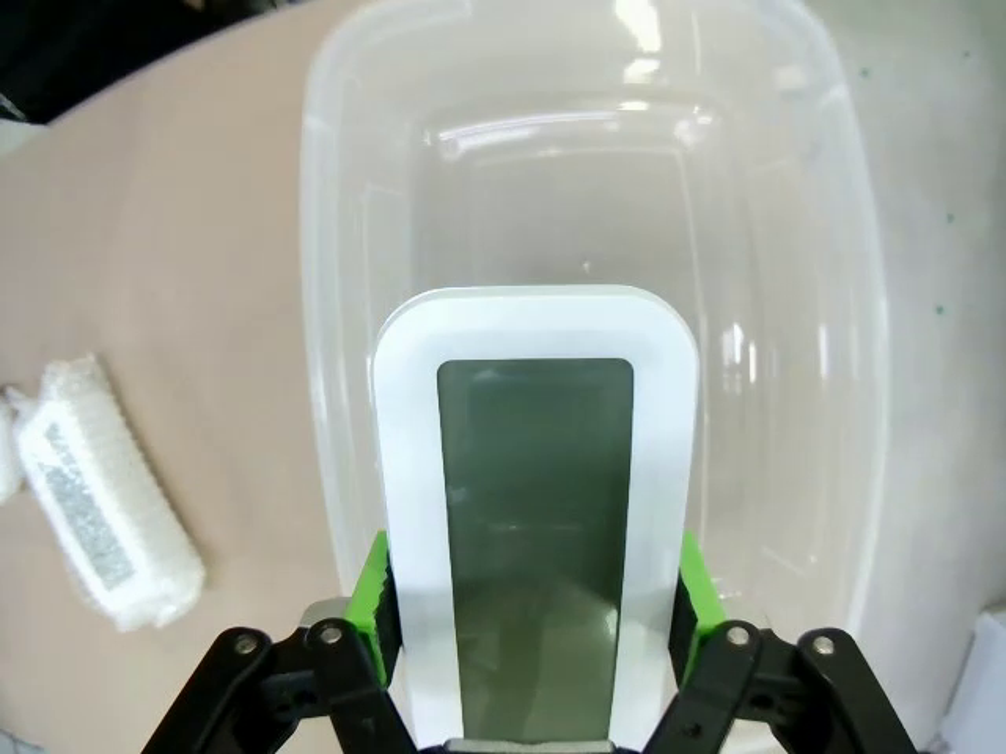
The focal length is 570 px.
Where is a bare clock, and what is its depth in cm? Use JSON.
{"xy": [536, 470], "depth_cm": 11.0}
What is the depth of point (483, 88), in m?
0.276
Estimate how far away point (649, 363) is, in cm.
10.4
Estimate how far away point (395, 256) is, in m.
0.293
